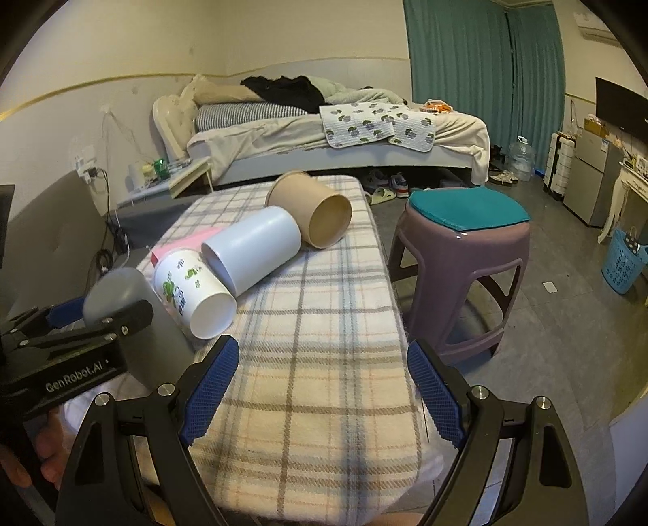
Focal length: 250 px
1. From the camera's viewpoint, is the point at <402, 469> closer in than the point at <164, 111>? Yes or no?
yes
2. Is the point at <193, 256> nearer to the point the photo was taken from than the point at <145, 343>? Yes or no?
no
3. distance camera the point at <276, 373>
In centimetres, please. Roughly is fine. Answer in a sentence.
Seen from the camera, the point at <276, 373> lies at a depth of 19cm.
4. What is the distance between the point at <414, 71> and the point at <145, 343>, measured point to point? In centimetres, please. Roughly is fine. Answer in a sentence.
The 3D distance between the point at <414, 71> and the point at <145, 343> comes to 324cm.
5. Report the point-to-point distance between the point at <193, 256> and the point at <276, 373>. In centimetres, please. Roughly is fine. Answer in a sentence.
The distance from the point at <193, 256> to the point at <276, 373> is 14cm.
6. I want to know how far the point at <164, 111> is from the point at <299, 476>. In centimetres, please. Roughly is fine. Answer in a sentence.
distance from the point at <164, 111> to the point at <299, 476> is roughly 180cm
